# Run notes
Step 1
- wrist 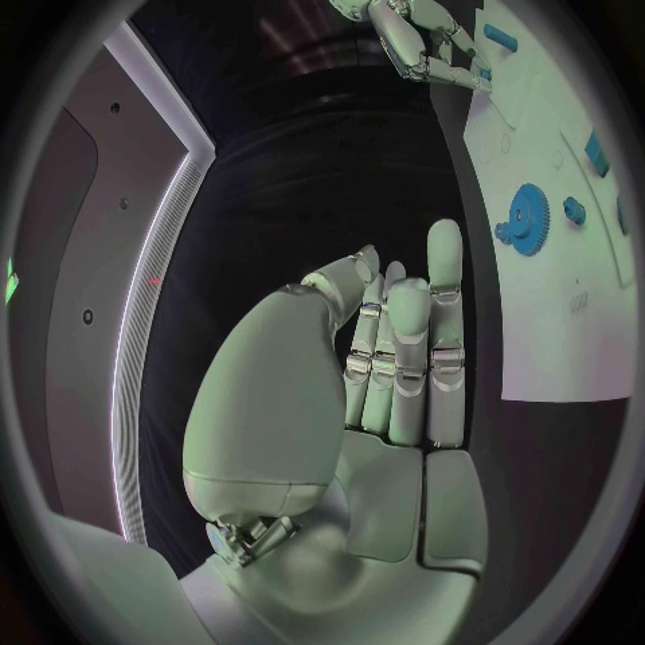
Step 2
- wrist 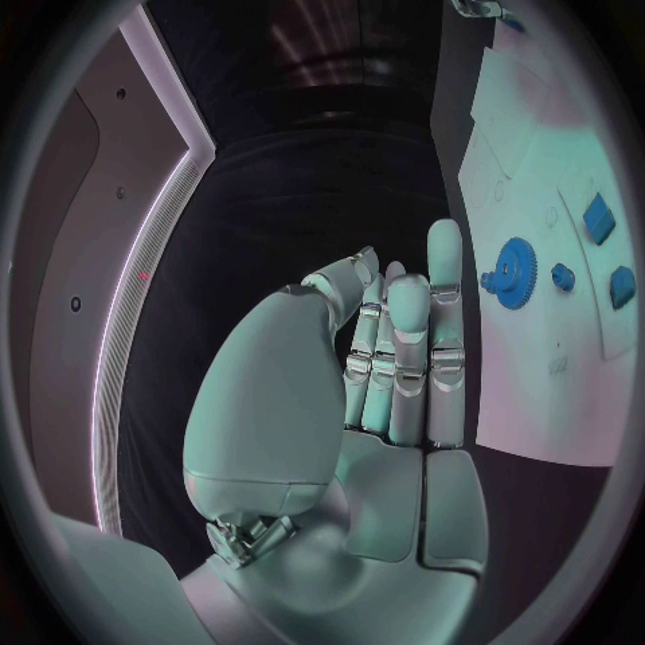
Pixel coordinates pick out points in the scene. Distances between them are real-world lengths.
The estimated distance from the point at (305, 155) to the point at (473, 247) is 38.9 in.
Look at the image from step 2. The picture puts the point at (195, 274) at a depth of 31.5 in.
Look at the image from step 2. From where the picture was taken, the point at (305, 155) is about 33.9 in away.
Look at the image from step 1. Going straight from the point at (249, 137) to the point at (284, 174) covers 24.7 in.
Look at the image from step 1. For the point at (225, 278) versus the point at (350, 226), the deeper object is the point at (225, 278).
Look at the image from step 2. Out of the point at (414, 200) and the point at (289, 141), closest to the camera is the point at (414, 200).
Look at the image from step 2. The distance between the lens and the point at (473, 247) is 8.2 in.
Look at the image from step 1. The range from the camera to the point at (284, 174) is 31.9 in.
